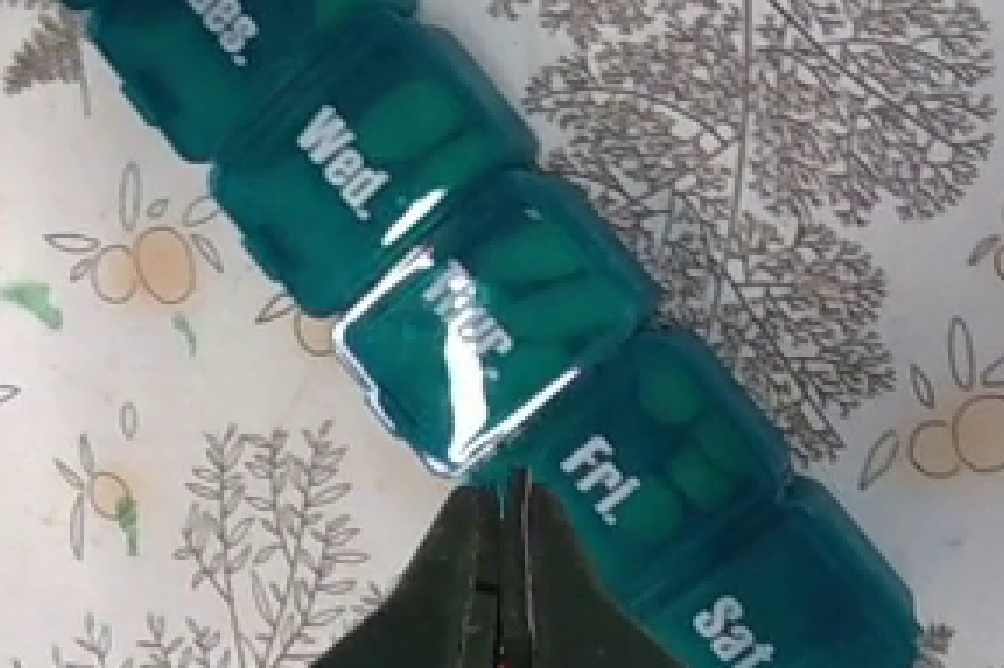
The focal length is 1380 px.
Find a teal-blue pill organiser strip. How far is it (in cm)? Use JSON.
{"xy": [498, 330], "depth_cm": 18.7}
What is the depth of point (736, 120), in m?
0.197
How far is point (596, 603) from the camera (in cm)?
10.7
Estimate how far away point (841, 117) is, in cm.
19.3
